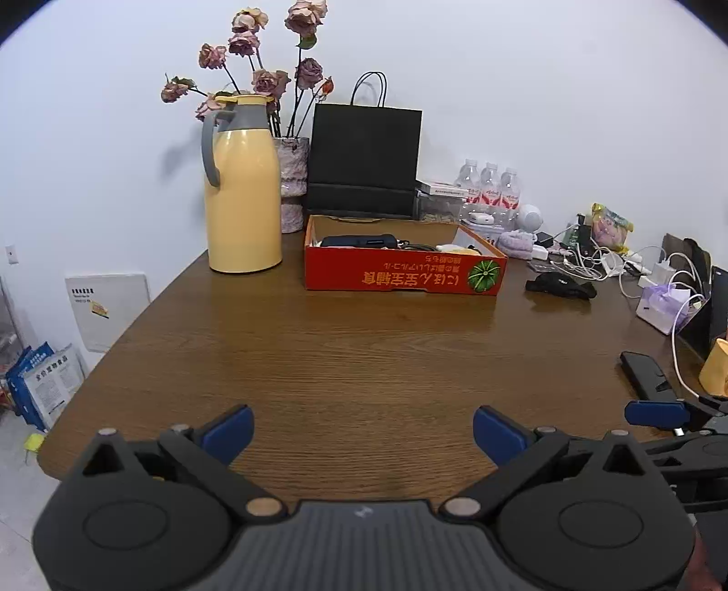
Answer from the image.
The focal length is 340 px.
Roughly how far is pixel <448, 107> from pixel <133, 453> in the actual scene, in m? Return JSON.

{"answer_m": 0.946}

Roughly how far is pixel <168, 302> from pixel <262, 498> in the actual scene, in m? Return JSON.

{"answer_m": 0.484}

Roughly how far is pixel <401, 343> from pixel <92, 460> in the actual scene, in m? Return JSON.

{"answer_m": 0.359}

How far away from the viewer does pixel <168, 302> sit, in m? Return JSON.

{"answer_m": 0.451}

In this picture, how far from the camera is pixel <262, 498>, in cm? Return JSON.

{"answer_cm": 6.2}

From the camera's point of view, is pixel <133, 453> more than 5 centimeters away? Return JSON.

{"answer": true}

